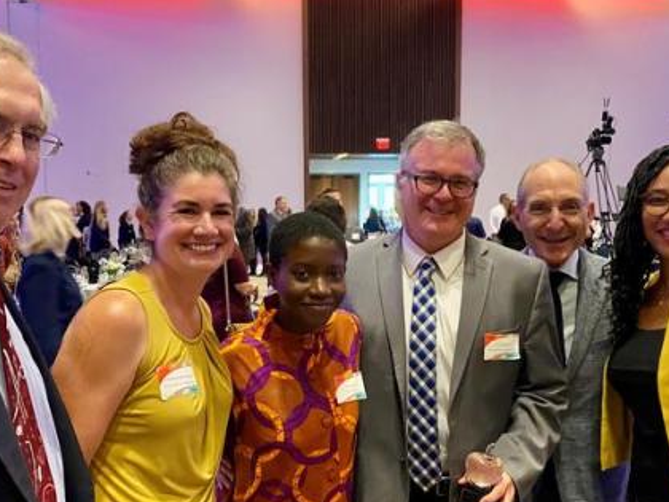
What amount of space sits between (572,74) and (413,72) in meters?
3.30

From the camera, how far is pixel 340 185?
44.9ft

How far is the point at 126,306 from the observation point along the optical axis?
52.6 inches

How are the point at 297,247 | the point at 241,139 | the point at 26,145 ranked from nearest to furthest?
the point at 26,145
the point at 297,247
the point at 241,139

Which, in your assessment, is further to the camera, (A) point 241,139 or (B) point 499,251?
(A) point 241,139

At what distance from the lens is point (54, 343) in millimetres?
3387

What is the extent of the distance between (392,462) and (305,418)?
282 mm

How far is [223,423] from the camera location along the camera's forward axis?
4.89ft

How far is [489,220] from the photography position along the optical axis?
41.4 ft

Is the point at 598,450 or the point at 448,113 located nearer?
the point at 598,450

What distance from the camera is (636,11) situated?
43.6ft

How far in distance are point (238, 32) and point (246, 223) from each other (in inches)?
185

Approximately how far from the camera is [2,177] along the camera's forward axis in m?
0.99

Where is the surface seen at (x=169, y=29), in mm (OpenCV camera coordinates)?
(-3080, -4134, 12022)

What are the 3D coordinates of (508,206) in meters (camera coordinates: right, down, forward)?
(2.55, -0.65, 9.48)

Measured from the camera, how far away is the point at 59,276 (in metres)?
3.49

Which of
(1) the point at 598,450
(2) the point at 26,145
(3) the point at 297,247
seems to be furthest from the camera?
(1) the point at 598,450

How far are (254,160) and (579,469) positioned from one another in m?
11.0

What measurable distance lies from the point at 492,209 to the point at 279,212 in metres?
4.05

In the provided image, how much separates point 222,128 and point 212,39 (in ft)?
5.49

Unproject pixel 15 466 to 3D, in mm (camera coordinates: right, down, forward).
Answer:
(-441, 297, 886)

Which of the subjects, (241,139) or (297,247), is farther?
(241,139)

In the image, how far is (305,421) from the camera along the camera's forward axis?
1.53 m
